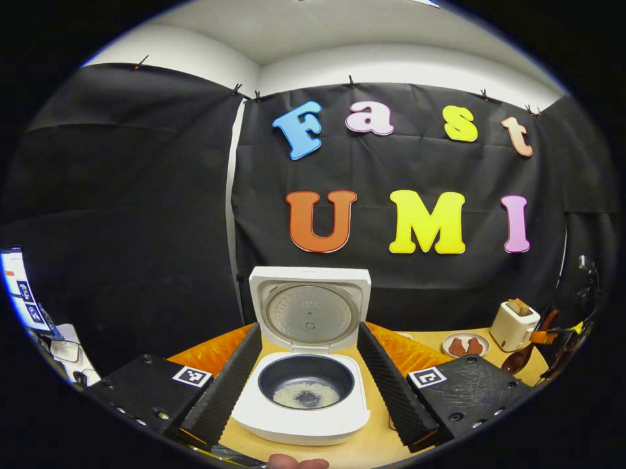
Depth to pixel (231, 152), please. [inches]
36.7 in

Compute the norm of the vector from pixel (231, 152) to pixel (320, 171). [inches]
19.0 in

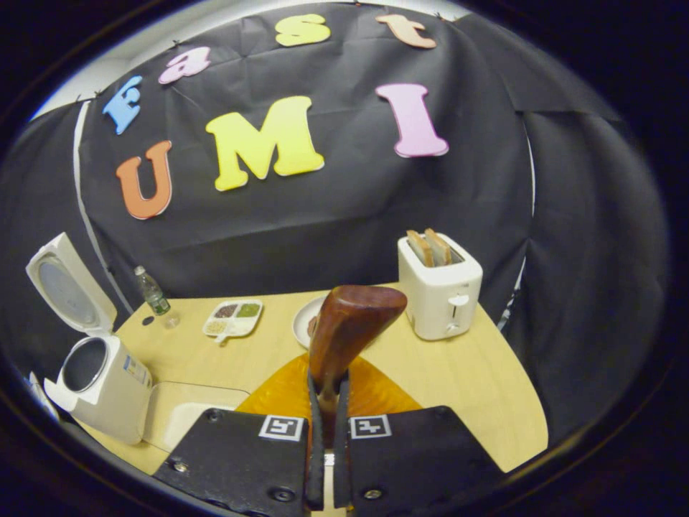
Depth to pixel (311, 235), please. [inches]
27.9 in

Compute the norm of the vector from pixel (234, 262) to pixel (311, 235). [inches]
11.6 in

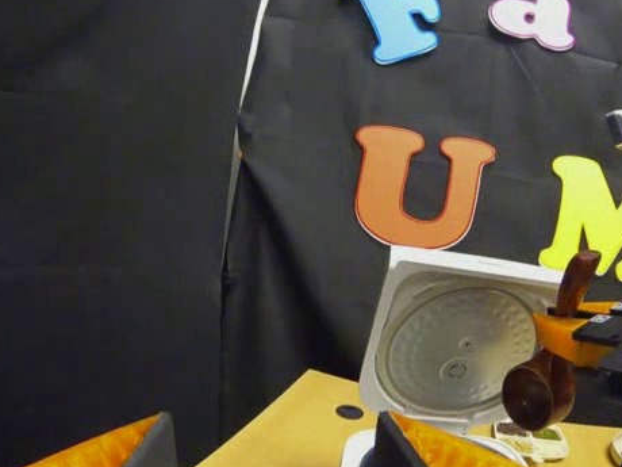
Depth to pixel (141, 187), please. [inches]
31.3 in

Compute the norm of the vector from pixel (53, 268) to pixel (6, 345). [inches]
7.3 in

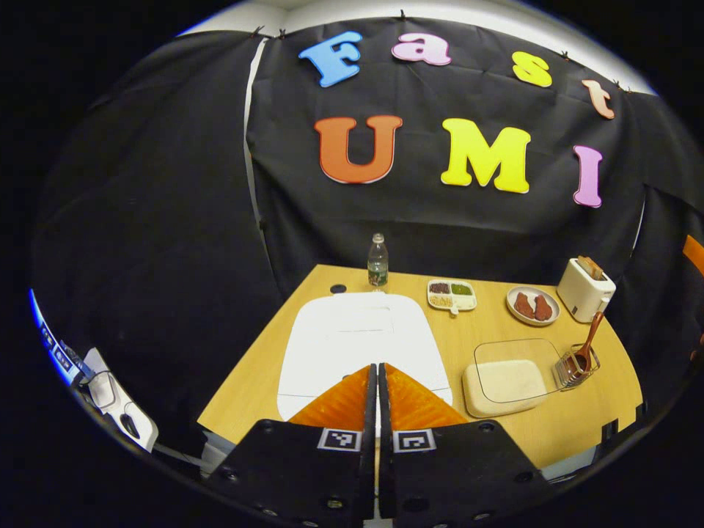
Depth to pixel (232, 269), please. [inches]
33.8 in

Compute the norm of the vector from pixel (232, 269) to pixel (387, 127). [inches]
32.6 in

